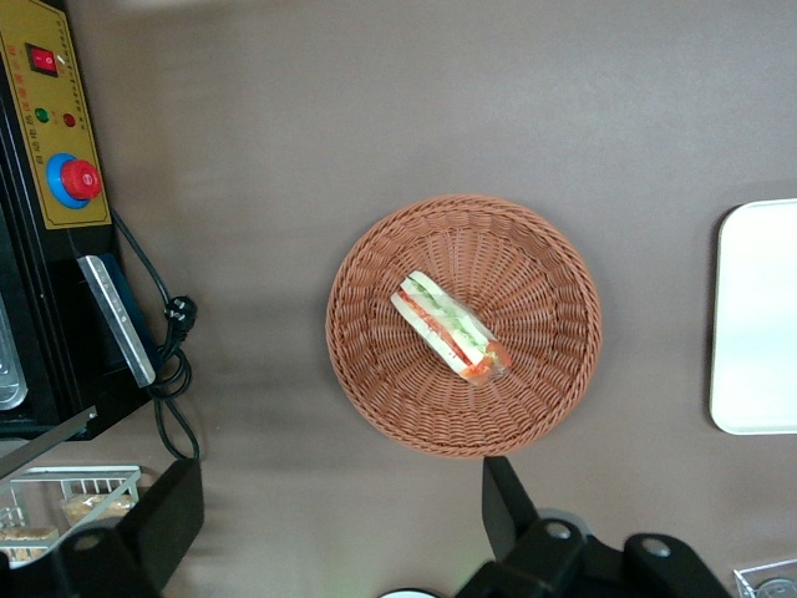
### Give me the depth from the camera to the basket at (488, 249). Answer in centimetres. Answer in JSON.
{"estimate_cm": 53.8}

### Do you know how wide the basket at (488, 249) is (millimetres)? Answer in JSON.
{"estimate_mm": 290}

